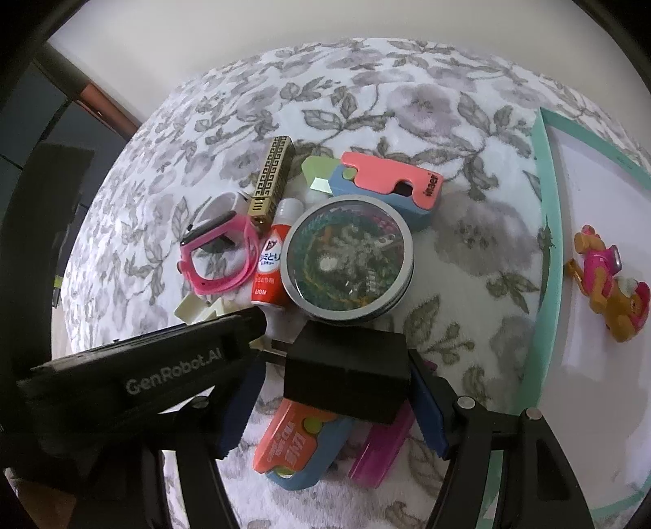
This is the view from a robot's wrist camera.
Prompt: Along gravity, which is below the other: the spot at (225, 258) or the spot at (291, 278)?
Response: spot at (225, 258)

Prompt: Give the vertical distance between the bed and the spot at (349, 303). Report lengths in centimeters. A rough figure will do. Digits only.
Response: 3

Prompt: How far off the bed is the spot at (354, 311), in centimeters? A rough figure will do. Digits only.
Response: 3

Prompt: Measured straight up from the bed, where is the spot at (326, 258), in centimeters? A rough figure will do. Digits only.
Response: 3

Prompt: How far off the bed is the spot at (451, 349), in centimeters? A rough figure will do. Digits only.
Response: 0

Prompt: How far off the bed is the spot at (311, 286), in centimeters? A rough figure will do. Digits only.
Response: 3

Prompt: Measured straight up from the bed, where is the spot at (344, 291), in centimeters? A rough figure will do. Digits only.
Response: 3

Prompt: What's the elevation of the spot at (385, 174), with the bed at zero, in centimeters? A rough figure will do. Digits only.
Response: 2

